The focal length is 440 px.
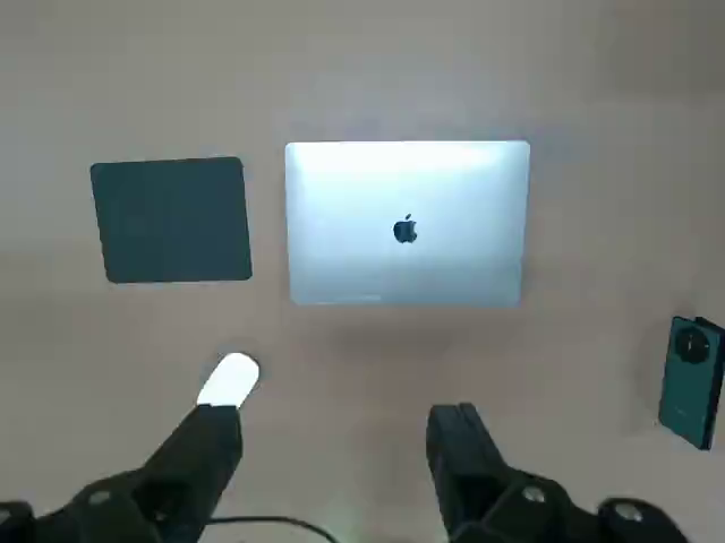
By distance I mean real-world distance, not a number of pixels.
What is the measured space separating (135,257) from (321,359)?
292 mm

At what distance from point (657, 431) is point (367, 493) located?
1.405 ft

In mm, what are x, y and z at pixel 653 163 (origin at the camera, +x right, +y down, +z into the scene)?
(360, -142, 544)

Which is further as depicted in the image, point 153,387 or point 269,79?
point 153,387

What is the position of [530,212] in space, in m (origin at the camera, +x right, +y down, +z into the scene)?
(0.212, -0.083, 0.564)

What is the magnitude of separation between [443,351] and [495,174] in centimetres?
24.5

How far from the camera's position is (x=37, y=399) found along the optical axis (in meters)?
0.652

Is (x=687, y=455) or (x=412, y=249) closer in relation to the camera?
(x=412, y=249)

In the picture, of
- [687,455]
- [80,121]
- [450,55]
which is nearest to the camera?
[450,55]

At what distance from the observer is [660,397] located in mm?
607

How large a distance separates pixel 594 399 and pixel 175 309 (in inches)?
23.70

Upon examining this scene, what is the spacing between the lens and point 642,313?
0.584m

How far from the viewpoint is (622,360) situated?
59.9 cm

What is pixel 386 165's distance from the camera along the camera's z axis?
21.76 inches

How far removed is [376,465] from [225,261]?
1.207 feet

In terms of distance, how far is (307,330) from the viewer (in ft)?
1.998

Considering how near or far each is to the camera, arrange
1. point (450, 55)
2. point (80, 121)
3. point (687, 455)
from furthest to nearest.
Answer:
1. point (687, 455)
2. point (80, 121)
3. point (450, 55)

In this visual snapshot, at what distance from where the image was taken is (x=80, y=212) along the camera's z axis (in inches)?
23.22

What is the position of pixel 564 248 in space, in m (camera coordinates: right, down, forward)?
(0.260, -0.037, 0.571)

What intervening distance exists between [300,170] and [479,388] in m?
0.385

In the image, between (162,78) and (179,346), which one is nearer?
(162,78)

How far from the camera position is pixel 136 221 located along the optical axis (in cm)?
58.8

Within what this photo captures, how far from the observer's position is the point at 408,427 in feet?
2.074
